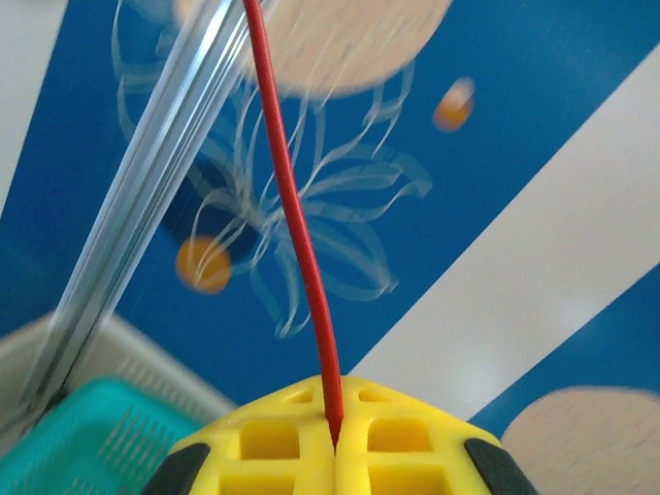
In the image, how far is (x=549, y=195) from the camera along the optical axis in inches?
12.86

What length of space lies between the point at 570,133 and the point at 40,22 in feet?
1.153

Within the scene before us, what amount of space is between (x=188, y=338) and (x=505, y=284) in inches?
13.37

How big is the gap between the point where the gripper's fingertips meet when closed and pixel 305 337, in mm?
335

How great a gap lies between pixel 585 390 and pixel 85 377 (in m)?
0.564

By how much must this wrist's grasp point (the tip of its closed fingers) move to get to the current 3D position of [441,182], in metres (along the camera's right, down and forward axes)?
(0.092, -0.090, 0.249)

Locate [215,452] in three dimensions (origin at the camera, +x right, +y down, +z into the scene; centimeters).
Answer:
(-1.8, 3.2, 6.3)

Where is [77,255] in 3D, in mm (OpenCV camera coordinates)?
(-249, 8, 396)

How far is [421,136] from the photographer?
334 millimetres

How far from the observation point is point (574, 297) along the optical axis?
0.348m

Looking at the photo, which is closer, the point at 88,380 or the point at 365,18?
the point at 365,18

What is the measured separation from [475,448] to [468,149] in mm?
302

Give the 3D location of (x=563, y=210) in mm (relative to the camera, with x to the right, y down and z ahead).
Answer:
(190, -29, 328)

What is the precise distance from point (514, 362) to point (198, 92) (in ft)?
1.219

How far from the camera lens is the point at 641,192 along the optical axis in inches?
12.25

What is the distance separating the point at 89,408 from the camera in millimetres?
412

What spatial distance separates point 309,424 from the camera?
0.233 ft

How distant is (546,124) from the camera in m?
0.311

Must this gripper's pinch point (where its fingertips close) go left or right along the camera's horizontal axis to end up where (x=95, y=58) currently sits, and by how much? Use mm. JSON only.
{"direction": "left", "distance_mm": 150}

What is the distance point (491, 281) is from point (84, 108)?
13.59 inches

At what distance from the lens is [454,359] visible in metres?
0.391

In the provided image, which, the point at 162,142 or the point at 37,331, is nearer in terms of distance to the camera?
the point at 162,142

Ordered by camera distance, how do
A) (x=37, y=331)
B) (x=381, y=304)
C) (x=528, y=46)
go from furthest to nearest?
(x=37, y=331) > (x=381, y=304) > (x=528, y=46)

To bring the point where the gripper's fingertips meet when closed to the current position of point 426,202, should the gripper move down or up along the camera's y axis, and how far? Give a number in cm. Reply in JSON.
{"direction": "up", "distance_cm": 7.3}

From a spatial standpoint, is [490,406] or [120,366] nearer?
[490,406]

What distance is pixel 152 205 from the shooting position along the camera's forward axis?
0.394 metres

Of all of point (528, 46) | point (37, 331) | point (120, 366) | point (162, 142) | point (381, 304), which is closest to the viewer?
point (528, 46)
